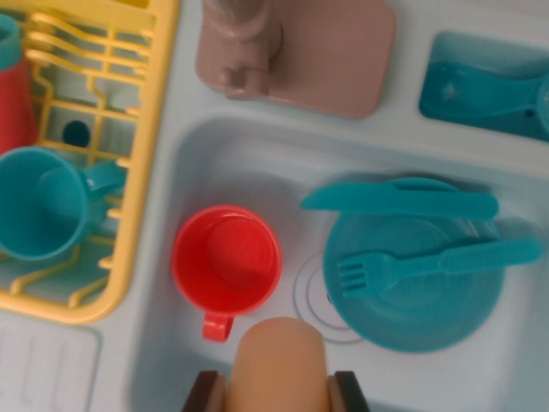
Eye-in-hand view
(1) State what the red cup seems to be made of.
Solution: Plastic
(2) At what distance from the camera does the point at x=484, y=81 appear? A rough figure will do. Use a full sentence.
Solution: The point at x=484, y=81 sits 27 centimeters from the camera.
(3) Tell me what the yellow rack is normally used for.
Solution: Holding and drying dishes
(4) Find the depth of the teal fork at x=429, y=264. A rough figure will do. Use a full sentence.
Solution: From where the picture was taken, the teal fork at x=429, y=264 is about 29 centimeters away.
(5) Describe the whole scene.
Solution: A toy kitchen sink is seen from above, with a red cup and a teal plate, knife and fork in its pale basin. A yellow dish rack on the left holds a teal cup and other pieces, and a brownish-pink faucet stands at the top. The tip of an orange-tan object held by dark gripper fingers shows at the bottom edge.
